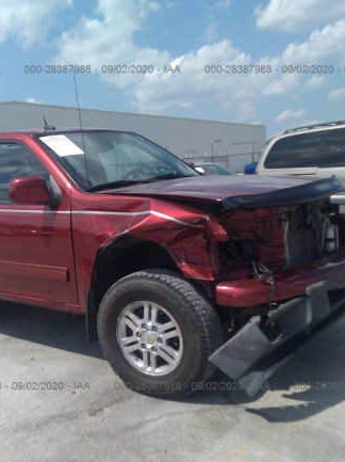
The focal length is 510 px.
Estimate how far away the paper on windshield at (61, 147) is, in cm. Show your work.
Edge pixels: (39, 138), (84, 153)
Physical span ~ 38.1 cm
Apparent span = sqrt((84 - 39)**2 + (153 - 138)**2) = 47 px
Depth = focal length * physical span / apparent span = 510 * 38.1 / 47 = 413.4 cm
